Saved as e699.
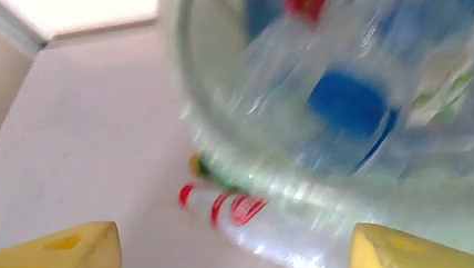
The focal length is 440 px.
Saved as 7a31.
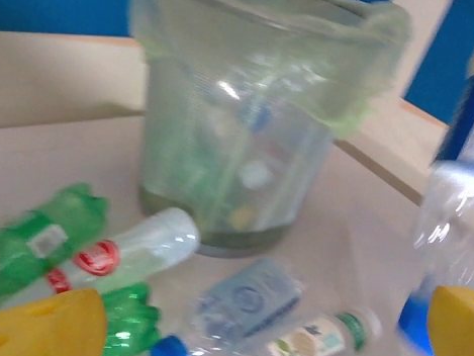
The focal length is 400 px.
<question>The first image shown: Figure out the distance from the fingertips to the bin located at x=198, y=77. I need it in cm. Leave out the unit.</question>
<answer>14.4</answer>
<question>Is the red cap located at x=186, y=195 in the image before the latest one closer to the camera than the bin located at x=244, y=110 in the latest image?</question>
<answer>no</answer>
